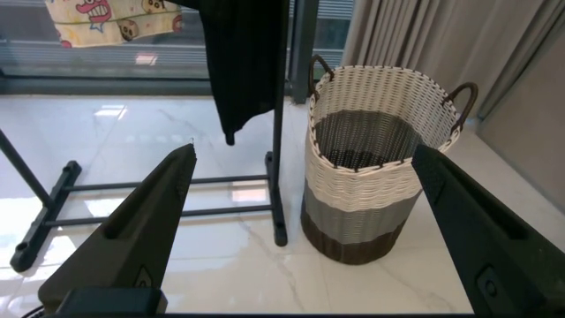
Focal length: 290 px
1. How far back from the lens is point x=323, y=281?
81.2 centimetres.
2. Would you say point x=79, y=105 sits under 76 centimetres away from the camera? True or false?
False.
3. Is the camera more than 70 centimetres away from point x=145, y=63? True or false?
True.
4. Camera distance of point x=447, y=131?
68.3 centimetres.
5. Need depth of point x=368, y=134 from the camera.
97.5 centimetres.
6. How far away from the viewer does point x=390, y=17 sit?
115.0 centimetres.
